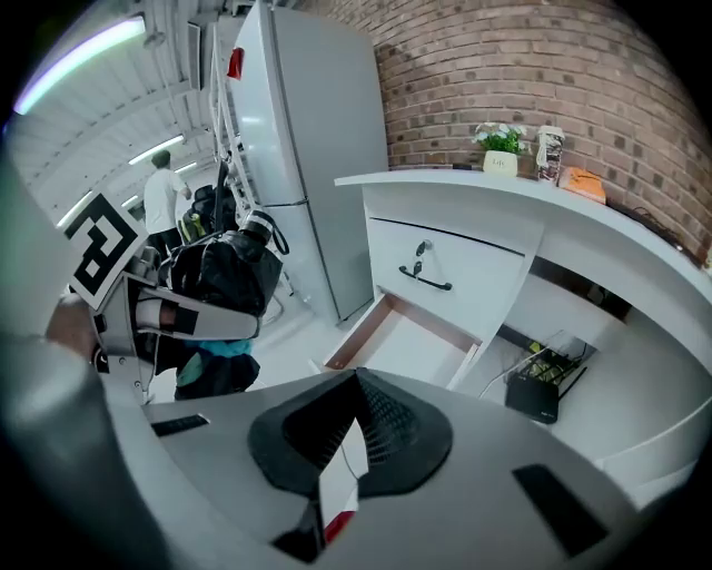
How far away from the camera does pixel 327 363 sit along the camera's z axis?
43.5 cm

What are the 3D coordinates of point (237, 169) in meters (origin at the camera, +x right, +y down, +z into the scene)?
(-0.680, -0.669, 0.732)

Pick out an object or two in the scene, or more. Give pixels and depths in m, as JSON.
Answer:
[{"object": "drawer", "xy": [406, 340], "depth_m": 0.477}]

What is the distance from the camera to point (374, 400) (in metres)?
0.08

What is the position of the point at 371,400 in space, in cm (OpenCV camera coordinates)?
(0.9, 6.5, 8.5)

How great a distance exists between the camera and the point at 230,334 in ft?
0.40

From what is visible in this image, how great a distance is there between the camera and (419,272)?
308 millimetres

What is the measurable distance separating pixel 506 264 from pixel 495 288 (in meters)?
0.04

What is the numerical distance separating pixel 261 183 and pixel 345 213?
424mm

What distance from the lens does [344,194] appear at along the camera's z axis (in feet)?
2.07

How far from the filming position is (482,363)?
0.60m

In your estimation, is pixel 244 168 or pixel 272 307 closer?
pixel 244 168

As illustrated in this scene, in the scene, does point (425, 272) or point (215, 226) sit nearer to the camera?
point (425, 272)

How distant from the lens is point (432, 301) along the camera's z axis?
322mm

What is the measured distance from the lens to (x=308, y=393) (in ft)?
0.24

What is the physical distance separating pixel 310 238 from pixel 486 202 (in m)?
0.56

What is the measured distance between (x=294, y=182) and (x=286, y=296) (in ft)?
3.02
